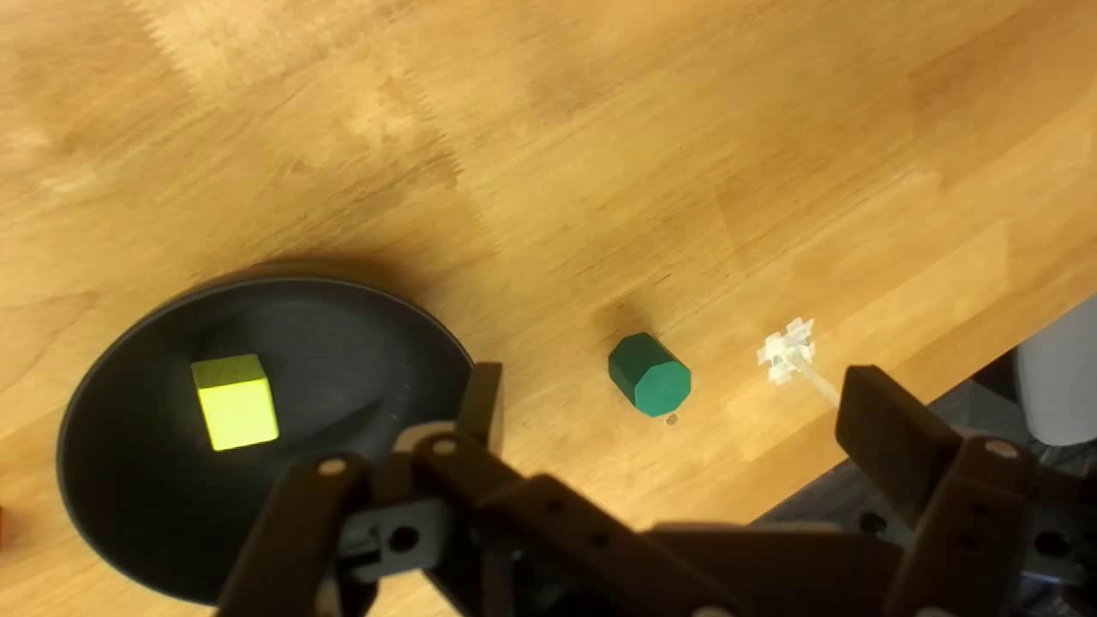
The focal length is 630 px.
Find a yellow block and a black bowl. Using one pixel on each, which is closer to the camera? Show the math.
Yellow block: at (240, 407), depth ~ 28.9 cm
Black bowl: at (334, 344), depth ~ 32.4 cm
Comparison: 28.9 < 32.4
Answer: yellow block
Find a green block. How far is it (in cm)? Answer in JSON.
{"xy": [652, 378], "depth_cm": 36.6}
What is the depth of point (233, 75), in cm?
26.2
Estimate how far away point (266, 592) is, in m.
0.08
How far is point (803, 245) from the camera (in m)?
0.42
